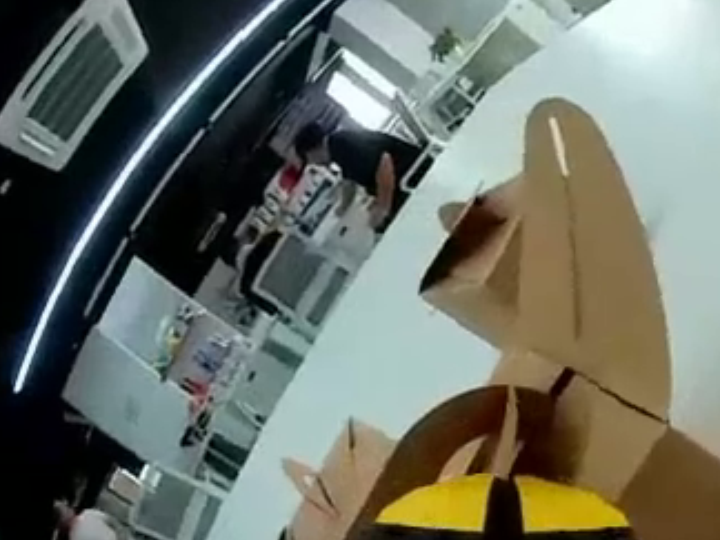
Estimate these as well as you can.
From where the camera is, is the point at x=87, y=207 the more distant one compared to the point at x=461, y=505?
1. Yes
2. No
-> 1. Yes
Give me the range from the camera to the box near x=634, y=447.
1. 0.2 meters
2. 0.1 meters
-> 2. 0.1 meters
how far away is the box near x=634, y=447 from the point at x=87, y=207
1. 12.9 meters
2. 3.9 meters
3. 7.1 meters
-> 2. 3.9 meters
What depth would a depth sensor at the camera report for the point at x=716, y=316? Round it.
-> 0.2 meters
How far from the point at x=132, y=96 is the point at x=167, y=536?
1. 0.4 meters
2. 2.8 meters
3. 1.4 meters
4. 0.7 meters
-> 2. 2.8 meters
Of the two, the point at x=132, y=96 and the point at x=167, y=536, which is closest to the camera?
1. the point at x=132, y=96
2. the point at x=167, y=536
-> 2. the point at x=167, y=536
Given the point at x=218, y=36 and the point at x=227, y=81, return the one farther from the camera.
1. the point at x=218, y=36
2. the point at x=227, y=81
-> 2. the point at x=227, y=81
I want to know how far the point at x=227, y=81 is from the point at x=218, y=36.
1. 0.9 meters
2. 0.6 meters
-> 1. 0.9 meters
